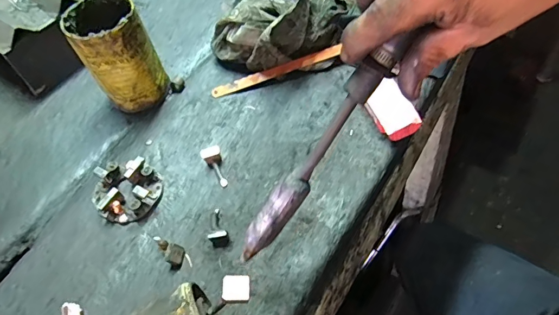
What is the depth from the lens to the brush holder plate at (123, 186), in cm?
44.0
